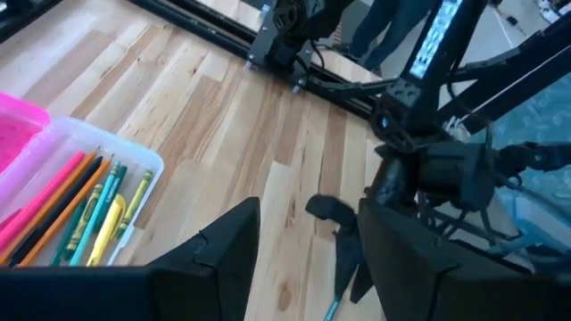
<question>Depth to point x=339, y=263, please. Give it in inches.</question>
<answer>14.3 in</answer>
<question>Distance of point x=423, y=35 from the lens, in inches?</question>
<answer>13.0 in</answer>
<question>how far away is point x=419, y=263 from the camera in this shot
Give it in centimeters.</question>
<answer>6.6 cm</answer>
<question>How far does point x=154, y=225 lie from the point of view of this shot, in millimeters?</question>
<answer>357 mm</answer>
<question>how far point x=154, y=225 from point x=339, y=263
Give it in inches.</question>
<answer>9.3 in</answer>
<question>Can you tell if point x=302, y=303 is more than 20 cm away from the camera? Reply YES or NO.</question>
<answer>YES</answer>
